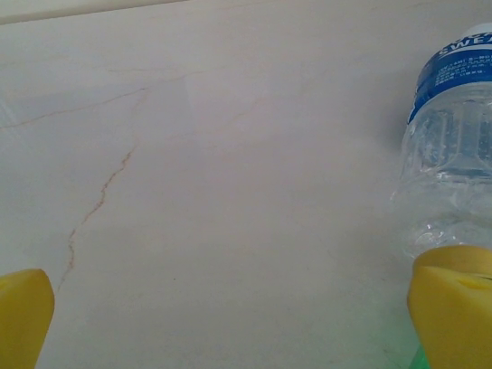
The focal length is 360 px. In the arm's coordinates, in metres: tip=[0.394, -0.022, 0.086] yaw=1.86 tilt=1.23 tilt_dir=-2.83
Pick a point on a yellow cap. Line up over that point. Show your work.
Yellow cap: pixel (464, 259)
Going straight down, the gripper lands at: (243, 362)
Error right in the picture ≈ 0.078 m
Error up in the picture ≈ 0.017 m
Picture right, in the arm's axes = (cos(yaw), sin(yaw)) = (cos(1.86), sin(1.86)) = (-0.285, 0.958)
Picture up, in the arm's axes = (-sin(yaw), cos(yaw)) = (-0.958, -0.285)
Move = error right × picture right + error up × picture up = 0.078 × (-0.285, 0.958) + 0.017 × (-0.958, -0.285) = (-0.039, 0.070) m
Target = tip + move = (0.394, -0.022) + (-0.039, 0.070) = (0.355, 0.048) m
Length of the move = √((-0.039)² + 0.070²) = 0.080 m
Already lined up (within 0.02 m)? 0.080 ≥ 0.02, so no
